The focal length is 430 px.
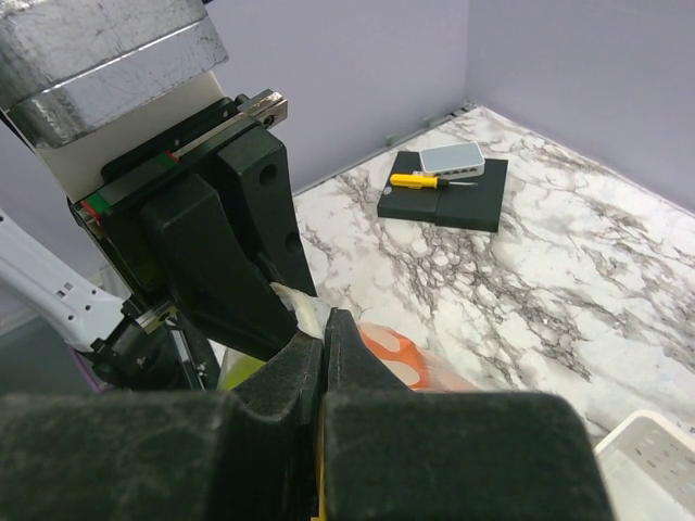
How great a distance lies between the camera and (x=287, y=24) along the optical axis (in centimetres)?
67.2

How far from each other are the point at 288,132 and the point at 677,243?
2.134ft

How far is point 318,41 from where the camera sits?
0.715 m

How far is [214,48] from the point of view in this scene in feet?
0.298

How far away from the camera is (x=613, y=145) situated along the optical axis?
70.8 centimetres

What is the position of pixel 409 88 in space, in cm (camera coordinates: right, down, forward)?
(12.1, -36.0, 87.1)

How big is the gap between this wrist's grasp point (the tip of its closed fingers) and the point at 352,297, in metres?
0.489

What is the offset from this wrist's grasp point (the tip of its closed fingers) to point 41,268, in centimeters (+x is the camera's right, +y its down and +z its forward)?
(-30.3, -1.4, 27.1)

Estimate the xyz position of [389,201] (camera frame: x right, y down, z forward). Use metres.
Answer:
(0.065, -0.106, 0.725)

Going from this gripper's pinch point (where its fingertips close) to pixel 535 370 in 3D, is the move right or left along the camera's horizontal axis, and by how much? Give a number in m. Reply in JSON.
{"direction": "right", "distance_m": 0.233}

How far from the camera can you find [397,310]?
0.608 meters

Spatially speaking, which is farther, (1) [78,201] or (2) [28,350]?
(2) [28,350]

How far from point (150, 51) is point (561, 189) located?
74.9 centimetres

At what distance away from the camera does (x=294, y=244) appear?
0.168 metres

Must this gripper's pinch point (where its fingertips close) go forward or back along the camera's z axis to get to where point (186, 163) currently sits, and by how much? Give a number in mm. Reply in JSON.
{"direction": "back", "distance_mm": 19}

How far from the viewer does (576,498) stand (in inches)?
1.10

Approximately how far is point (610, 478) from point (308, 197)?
61.7cm

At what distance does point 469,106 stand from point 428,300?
0.535m

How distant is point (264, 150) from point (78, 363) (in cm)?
63.3

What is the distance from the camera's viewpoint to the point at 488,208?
67.6cm

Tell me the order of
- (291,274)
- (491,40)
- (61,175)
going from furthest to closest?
(491,40)
(291,274)
(61,175)

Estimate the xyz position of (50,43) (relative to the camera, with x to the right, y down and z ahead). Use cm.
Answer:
(-5.2, -3.8, 7.3)

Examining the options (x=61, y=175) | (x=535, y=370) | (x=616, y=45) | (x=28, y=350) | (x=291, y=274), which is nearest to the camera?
(x=61, y=175)

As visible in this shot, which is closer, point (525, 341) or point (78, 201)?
point (78, 201)

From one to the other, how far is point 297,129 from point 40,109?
2.469 feet

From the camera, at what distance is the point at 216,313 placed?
18.0 centimetres

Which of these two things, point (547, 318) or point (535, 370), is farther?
point (547, 318)
